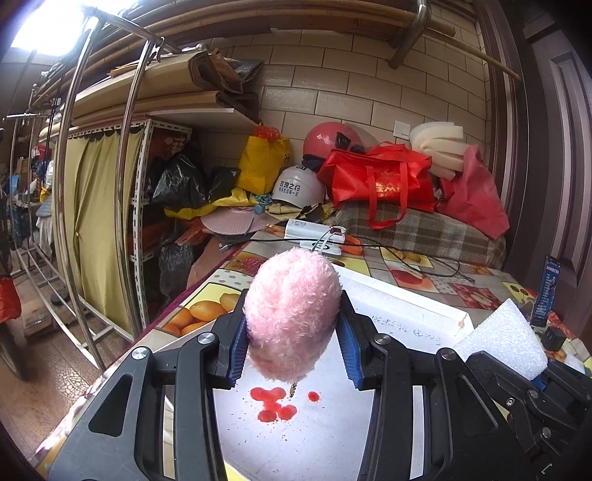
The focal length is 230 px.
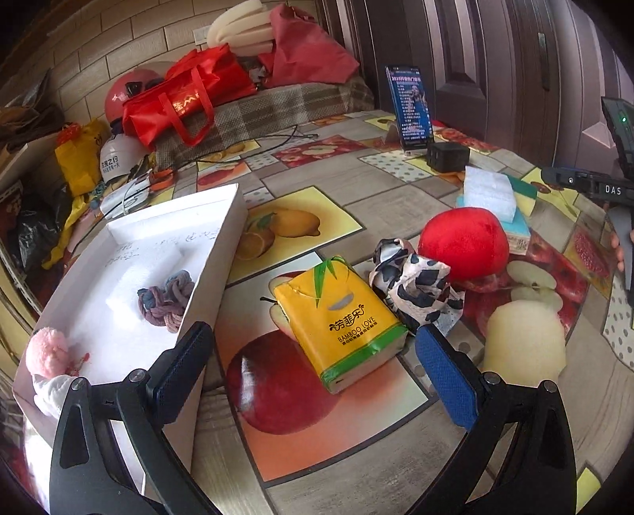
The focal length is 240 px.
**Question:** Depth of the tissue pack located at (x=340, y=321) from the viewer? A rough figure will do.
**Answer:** 13 cm

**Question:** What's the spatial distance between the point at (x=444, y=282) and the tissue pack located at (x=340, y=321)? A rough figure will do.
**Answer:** 6 cm

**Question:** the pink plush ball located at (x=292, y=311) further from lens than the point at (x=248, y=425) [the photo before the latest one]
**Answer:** no

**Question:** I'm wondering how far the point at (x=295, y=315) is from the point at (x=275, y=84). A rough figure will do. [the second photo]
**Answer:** 82 cm

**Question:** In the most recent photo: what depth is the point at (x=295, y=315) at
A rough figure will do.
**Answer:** 14 cm

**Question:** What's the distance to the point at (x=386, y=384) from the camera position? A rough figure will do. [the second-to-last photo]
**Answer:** 6 cm

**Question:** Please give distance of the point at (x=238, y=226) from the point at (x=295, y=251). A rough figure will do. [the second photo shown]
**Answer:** 7 cm

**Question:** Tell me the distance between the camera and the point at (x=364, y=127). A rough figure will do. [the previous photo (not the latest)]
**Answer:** 96 cm

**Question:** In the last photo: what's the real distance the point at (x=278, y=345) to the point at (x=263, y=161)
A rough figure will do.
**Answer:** 38 cm

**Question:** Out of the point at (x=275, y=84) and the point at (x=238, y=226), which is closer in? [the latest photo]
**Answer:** the point at (x=238, y=226)

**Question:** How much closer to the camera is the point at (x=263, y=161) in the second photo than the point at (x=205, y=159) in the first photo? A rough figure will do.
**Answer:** 64 cm

